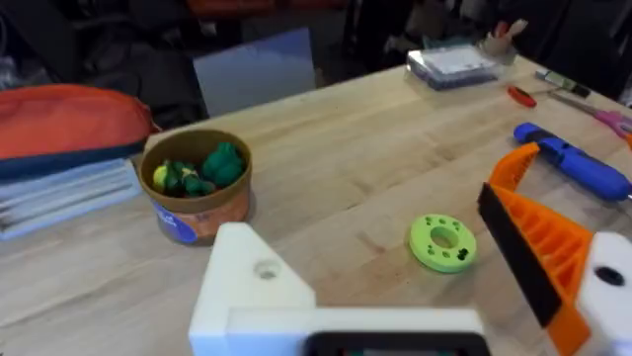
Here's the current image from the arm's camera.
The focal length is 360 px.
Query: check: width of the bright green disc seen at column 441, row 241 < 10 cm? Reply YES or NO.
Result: YES.
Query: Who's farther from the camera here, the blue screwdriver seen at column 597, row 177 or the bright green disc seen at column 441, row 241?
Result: Looks like the blue screwdriver.
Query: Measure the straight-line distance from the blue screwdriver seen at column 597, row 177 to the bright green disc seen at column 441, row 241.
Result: That's roughly 12.1 in.
